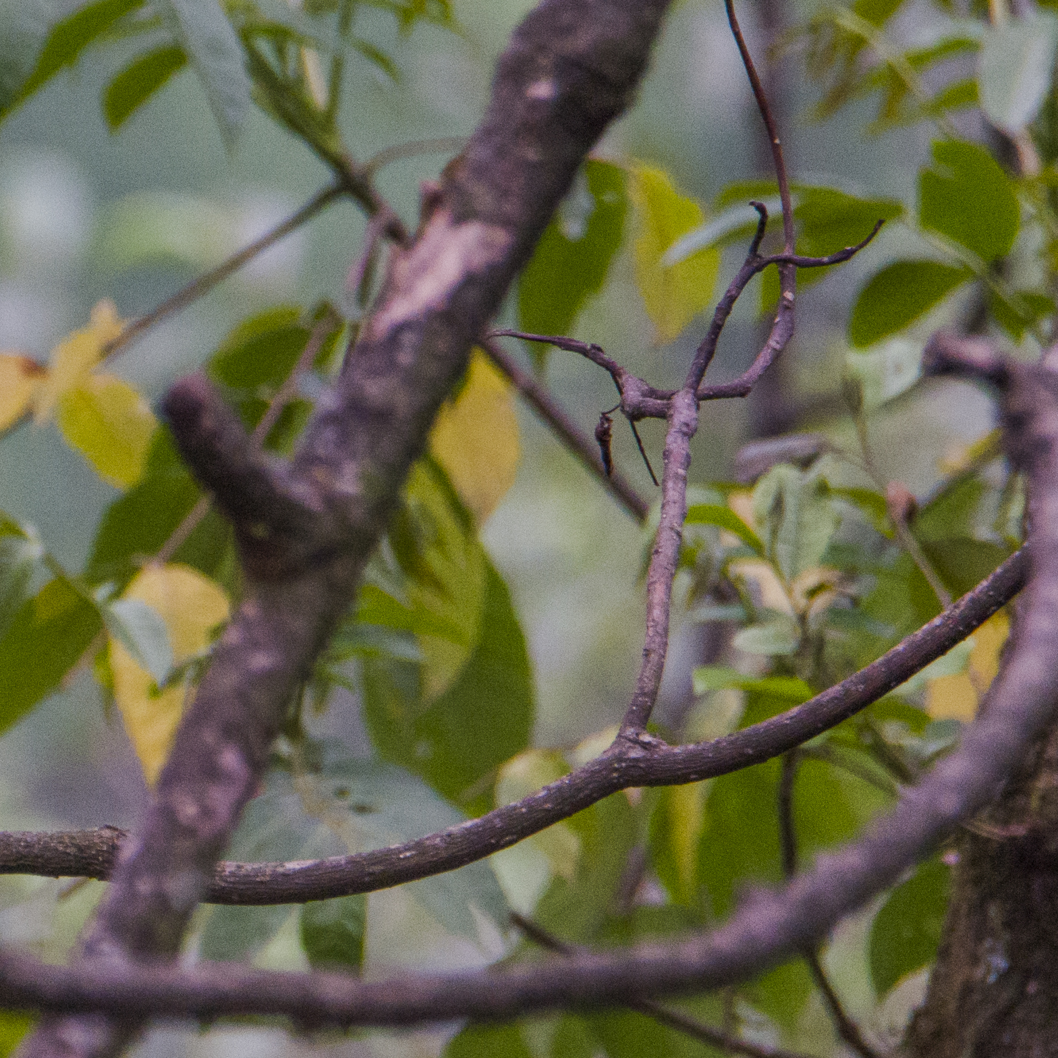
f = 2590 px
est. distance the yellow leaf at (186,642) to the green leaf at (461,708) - 29 centimeters.
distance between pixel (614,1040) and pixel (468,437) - 38 centimeters.
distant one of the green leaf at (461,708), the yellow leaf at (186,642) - The green leaf.
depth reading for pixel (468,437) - 158 centimeters.
